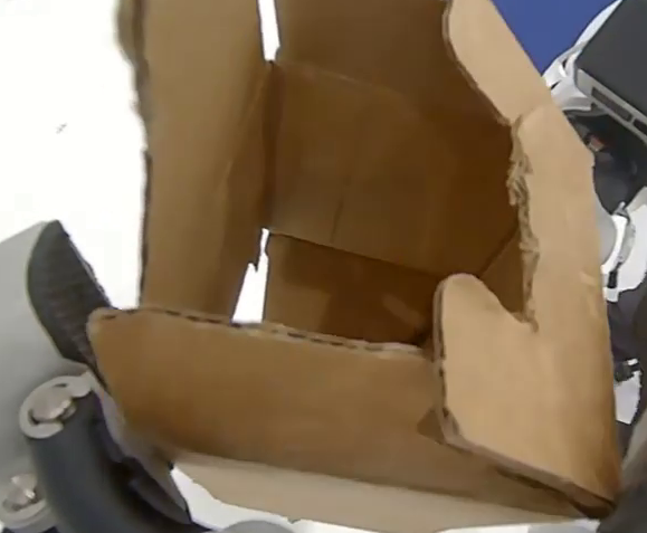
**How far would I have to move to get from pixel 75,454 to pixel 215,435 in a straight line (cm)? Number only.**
1.8

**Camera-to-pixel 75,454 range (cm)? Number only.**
7.8

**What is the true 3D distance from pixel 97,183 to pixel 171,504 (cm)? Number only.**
36.2

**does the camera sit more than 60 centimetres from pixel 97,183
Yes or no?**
No

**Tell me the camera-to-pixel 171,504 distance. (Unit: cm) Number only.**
7.9

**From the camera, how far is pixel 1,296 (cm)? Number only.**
9.4

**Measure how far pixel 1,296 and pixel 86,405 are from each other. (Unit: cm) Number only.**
2.6

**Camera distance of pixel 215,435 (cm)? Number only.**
8.4

